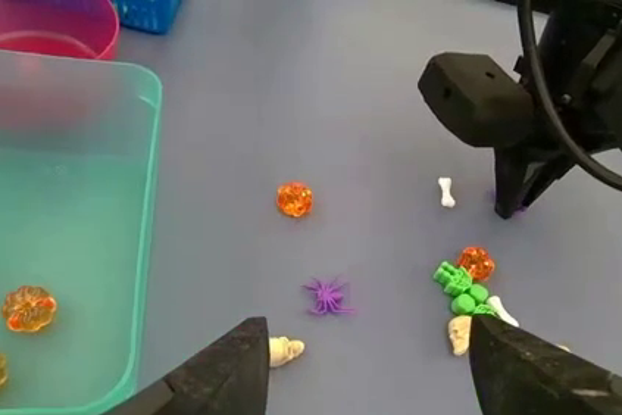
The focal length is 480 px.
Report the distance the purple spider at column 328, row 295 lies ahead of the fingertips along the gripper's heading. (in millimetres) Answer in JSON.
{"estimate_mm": 162}
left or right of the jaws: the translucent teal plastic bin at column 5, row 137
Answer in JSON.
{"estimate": "left"}
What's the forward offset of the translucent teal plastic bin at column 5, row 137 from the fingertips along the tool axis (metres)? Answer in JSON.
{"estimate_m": 0.196}
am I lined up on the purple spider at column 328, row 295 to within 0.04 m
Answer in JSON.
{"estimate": false}
